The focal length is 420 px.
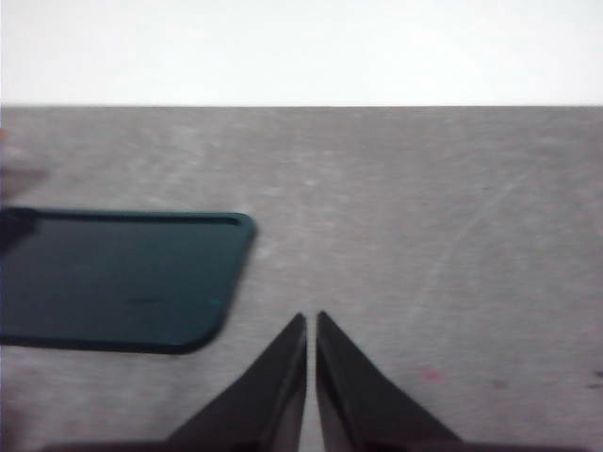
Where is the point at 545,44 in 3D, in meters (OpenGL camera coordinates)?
(0.341, 0.260, -0.613)

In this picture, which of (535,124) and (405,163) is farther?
(535,124)

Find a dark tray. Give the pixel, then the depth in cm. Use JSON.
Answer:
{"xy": [114, 277], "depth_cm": 33.5}

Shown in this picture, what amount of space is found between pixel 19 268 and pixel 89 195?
12.8cm

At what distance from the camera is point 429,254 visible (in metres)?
0.351

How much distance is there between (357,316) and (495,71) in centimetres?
51.5

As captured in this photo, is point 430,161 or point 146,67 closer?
point 430,161

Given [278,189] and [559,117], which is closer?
[278,189]

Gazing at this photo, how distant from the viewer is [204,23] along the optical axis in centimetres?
64.5

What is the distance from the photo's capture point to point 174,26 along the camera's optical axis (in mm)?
652

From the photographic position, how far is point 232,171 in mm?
499

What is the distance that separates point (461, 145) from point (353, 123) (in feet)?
0.525

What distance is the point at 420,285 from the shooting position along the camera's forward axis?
31.9 cm

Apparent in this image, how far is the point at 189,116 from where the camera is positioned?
676 millimetres

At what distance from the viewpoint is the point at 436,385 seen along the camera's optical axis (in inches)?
9.68

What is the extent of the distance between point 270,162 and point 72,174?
234 mm

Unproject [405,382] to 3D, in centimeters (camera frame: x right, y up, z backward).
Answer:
(5.6, -9.2, -24.8)

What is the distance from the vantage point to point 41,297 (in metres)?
0.318
